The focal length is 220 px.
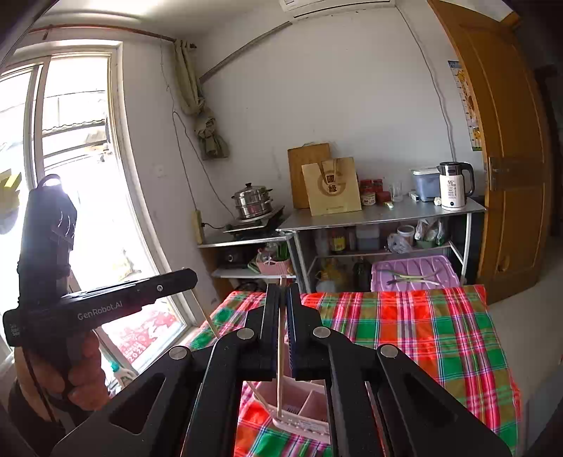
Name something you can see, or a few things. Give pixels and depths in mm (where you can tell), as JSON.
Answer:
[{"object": "pink holder", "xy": [306, 404], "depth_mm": 220}, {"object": "window", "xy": [70, 169]}]

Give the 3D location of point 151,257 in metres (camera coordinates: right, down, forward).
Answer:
(-0.848, 0.143, 1.250)

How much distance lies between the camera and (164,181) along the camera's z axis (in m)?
1.26

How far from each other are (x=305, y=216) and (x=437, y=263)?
916 millimetres

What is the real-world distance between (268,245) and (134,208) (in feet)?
2.99

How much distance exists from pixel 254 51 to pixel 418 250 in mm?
1911

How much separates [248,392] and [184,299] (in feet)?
3.95

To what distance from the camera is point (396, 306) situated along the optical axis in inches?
18.04

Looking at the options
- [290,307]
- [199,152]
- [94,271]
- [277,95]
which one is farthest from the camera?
[94,271]

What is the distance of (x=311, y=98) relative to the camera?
4.211 ft

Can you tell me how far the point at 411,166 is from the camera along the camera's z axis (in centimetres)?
119.9

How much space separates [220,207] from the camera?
172.4 cm

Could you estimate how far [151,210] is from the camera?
1.18m

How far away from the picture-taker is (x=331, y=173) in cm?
118.0

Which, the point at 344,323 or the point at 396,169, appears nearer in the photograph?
the point at 344,323

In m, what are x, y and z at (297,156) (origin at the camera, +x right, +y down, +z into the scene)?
(0.126, -0.565, 1.457)

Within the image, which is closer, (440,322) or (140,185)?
(440,322)

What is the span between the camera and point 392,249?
130.1 centimetres
